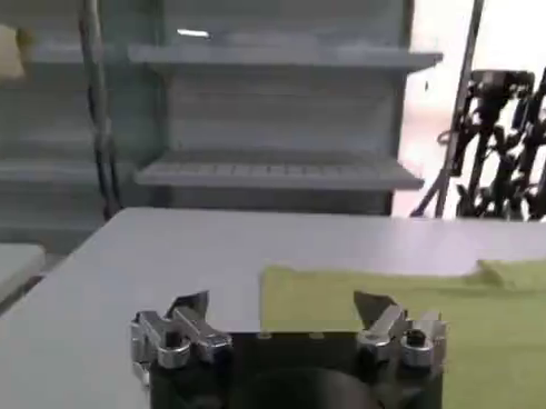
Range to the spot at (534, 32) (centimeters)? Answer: 157.2cm
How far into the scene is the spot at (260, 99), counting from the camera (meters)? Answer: 1.419m
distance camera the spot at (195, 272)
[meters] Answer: 0.472m
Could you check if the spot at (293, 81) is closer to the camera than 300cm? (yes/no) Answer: yes
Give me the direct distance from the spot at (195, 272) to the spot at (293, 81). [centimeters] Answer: 109.4cm
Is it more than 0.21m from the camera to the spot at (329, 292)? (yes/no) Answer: yes
